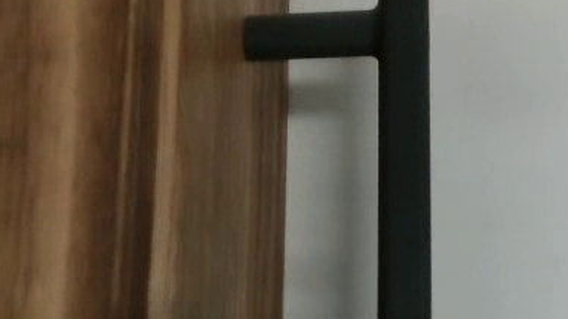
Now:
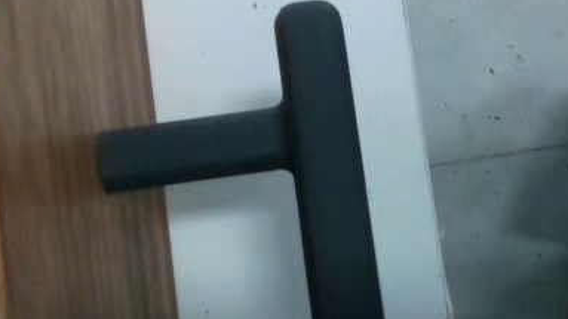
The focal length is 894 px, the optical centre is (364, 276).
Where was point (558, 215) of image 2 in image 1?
out of view
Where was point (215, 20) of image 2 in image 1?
out of view
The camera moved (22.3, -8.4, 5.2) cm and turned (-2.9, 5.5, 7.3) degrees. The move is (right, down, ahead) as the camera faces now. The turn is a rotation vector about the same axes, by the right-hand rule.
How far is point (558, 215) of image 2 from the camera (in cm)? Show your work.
Match in image 1: out of view, so can't triangulate
Depth by eye ≈ 78.5 cm
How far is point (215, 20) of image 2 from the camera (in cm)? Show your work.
Match in image 1: out of view, so can't triangulate
Depth by eye ≈ 26.5 cm
